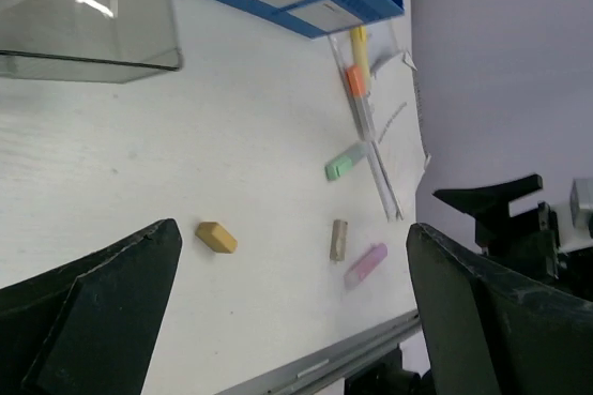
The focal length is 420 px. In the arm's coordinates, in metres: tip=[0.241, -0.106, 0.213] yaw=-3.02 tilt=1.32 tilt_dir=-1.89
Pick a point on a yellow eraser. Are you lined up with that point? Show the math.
Yellow eraser: at (217, 237)
Going straight down, the gripper lands at: (21, 240)
Offset right in the picture: about 0.143 m
Offset up in the picture: about 0.008 m
Picture right, in the arm's axes = (cos(yaw), sin(yaw)) = (cos(-3.02), sin(-3.02)) = (-0.993, -0.121)
Picture up, in the arm's axes = (-sin(yaw), cos(yaw)) = (0.121, -0.993)
Move = offset right * picture right + offset up * picture up = 0.143 * (-0.993, -0.121) + 0.008 * (0.121, -0.993) = (-0.141, -0.025) m
New position = tip + move = (0.241, -0.106) + (-0.141, -0.025) = (0.100, -0.131) m
Length of the move = sqrt((-0.141)^2 + (-0.025)^2) = 0.143 m
Lined up (within 0.02 m)? 0.143 >= 0.02, so no
